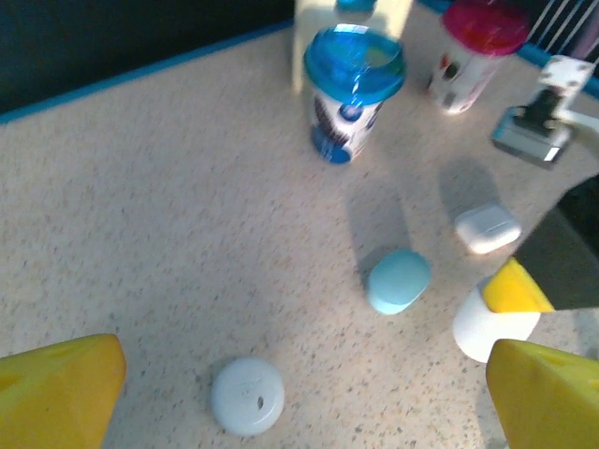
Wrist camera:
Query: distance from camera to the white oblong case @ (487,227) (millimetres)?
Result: 338 mm
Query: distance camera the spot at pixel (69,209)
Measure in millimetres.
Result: 332 mm
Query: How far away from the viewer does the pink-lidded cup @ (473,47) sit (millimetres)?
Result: 385 mm
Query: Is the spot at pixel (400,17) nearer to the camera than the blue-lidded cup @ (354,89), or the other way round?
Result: the blue-lidded cup @ (354,89)
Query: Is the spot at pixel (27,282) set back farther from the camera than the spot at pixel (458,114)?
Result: no
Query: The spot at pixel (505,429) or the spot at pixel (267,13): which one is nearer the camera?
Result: the spot at pixel (505,429)
